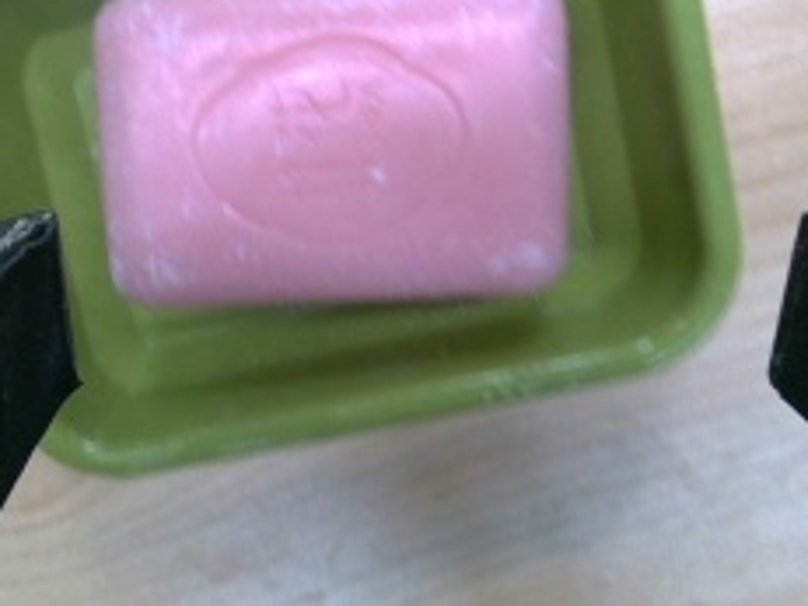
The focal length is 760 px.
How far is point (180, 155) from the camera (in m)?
0.119
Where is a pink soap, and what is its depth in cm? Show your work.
Location: (334, 134)
Edge pixels: (102, 152), (567, 130)
Apparent span = √((567 − 102)² + (152 − 130)²) = 466 px
True span ≈ 7.4 cm
Depth = focal length × true span ÷ apparent span = 760 × 7.4 ÷ 466 = 12.1 cm
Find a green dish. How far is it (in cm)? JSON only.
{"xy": [652, 162], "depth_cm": 13.5}
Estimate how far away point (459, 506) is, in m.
0.170
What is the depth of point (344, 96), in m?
0.117
